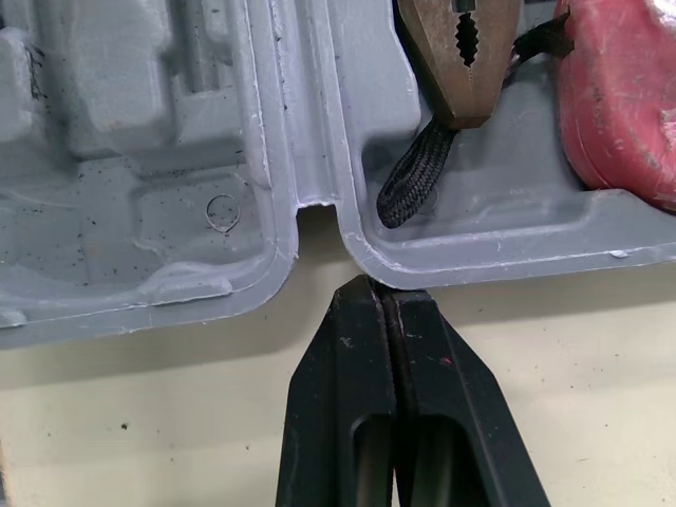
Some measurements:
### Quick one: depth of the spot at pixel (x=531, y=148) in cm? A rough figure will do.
10 cm

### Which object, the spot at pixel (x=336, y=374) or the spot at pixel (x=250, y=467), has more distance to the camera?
the spot at pixel (x=250, y=467)

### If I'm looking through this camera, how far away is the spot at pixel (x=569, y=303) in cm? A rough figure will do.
10 cm

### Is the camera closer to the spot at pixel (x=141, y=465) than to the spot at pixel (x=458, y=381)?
no

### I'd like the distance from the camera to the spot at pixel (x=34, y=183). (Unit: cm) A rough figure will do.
10 cm

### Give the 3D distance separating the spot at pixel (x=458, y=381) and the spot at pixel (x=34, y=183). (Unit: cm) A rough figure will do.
10 cm

